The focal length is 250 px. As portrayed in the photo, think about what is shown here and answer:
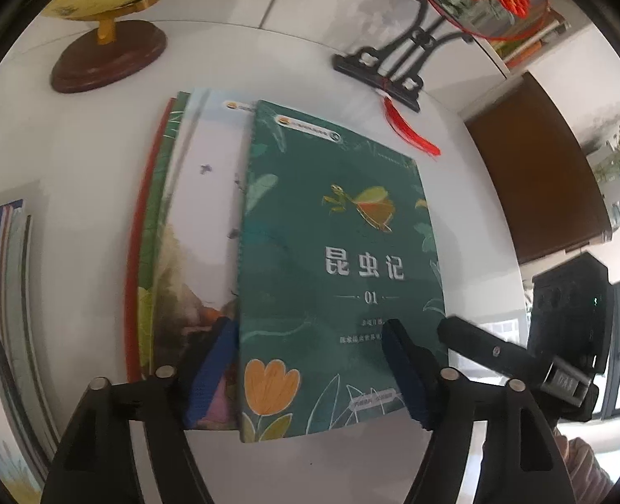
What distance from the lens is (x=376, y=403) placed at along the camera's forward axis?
13.7 centimetres

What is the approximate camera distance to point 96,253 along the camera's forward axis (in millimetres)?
110

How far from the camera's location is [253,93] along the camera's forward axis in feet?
0.649

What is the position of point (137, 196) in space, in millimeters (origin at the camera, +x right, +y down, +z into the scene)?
(-108, -35, 130)

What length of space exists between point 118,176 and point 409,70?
0.372m

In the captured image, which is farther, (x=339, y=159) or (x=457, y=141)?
(x=457, y=141)

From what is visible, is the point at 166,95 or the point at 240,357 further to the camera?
the point at 166,95

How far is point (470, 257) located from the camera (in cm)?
27.8

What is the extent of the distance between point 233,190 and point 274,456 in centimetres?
16.6

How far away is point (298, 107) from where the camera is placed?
21.6 centimetres

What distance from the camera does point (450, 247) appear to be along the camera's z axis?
259mm

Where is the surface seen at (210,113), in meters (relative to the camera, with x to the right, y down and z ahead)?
(-0.069, -0.098, 0.149)

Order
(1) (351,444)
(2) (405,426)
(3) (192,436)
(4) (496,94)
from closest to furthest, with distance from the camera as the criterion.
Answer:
(3) (192,436)
(1) (351,444)
(2) (405,426)
(4) (496,94)

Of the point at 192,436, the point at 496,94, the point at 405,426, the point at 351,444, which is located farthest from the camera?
the point at 496,94

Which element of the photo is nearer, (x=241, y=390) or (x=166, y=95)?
(x=241, y=390)

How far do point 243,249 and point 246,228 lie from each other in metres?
0.012

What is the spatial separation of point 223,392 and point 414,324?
13.5cm

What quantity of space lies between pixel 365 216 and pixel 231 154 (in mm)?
100

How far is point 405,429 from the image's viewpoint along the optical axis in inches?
6.49

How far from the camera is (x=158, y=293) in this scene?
108 millimetres

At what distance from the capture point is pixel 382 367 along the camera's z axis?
0.146 meters

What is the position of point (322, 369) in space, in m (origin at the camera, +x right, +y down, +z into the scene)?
(0.007, 0.064, 0.129)

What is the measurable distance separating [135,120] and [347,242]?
0.608ft
